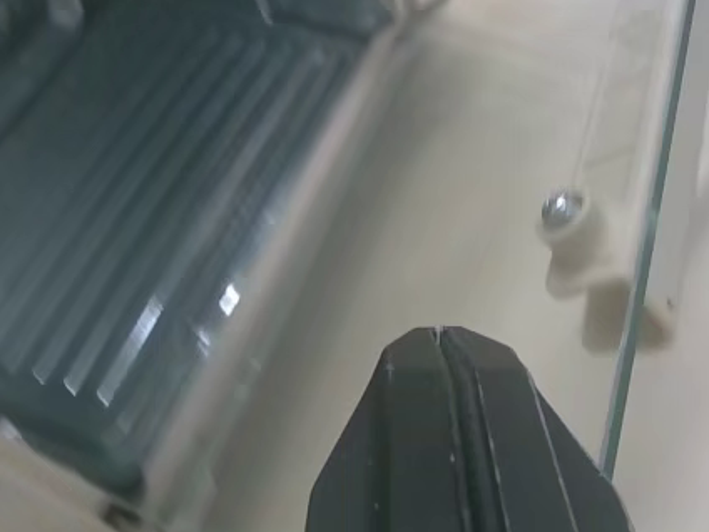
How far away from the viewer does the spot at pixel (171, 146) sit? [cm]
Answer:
29.1
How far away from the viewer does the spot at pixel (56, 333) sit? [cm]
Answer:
24.2
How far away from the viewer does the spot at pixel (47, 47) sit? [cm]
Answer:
33.9
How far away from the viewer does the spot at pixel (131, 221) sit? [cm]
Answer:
26.8
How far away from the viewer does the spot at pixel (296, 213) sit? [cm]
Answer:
24.5
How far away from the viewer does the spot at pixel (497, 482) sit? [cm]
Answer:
6.0
